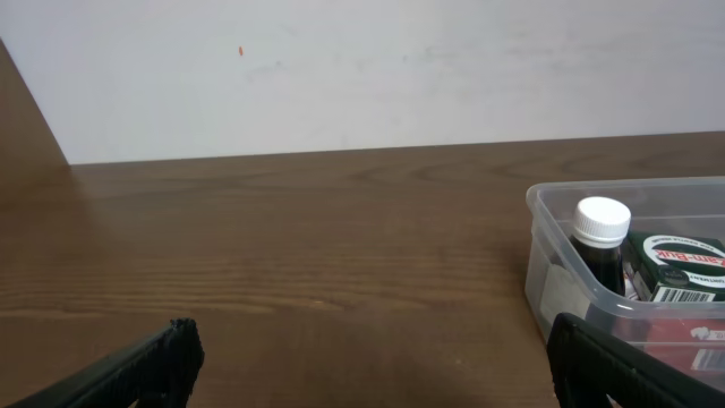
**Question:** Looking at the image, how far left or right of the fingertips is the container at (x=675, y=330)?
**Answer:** 167 millimeters right.

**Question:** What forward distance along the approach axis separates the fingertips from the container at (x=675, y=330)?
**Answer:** 75 millimeters.

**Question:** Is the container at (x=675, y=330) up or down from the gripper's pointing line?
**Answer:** Down.

